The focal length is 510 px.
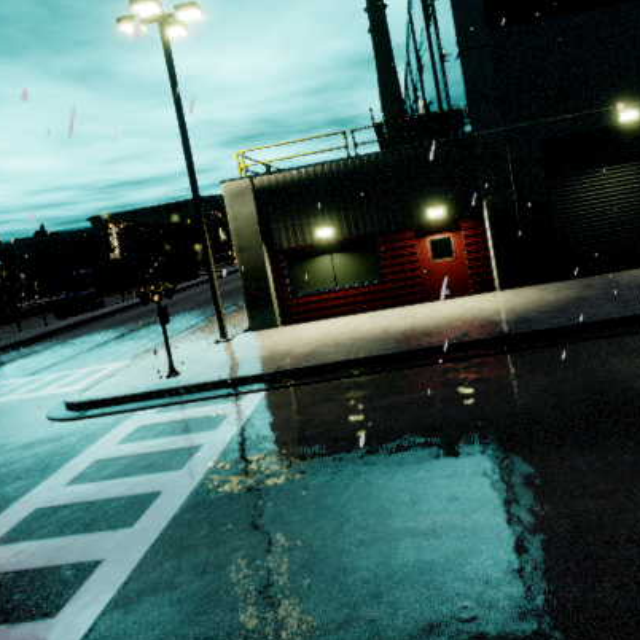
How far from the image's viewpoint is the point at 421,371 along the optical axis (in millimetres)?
10203

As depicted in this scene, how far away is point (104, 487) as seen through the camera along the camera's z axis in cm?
808

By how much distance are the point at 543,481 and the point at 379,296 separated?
1094cm

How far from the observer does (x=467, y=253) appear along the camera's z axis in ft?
51.0

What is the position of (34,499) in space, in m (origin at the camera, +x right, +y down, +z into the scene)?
(-4.10, 2.53, 8.25)

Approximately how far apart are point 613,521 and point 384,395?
15.9ft

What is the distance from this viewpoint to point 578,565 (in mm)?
4357

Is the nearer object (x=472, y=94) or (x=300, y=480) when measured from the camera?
(x=300, y=480)

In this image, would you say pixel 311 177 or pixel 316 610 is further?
pixel 311 177

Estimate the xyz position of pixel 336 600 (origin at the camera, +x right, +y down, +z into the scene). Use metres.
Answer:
(0.17, 2.35, 4.68)

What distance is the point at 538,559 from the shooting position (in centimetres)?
454

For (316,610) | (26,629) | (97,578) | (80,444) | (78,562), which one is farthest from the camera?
(80,444)

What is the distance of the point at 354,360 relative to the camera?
11.1 metres

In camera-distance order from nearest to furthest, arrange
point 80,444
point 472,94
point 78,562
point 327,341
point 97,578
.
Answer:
1. point 97,578
2. point 78,562
3. point 80,444
4. point 327,341
5. point 472,94

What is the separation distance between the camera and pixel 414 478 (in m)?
6.32

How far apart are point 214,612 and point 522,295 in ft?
38.9

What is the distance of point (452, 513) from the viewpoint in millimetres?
5471

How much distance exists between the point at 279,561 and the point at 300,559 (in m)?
0.21

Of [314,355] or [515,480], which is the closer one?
[515,480]

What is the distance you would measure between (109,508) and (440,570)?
183 inches

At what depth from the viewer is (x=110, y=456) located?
9320 millimetres

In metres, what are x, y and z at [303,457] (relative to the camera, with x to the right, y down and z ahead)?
(-0.20, 1.90, 7.57)

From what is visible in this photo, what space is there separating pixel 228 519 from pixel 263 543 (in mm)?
792
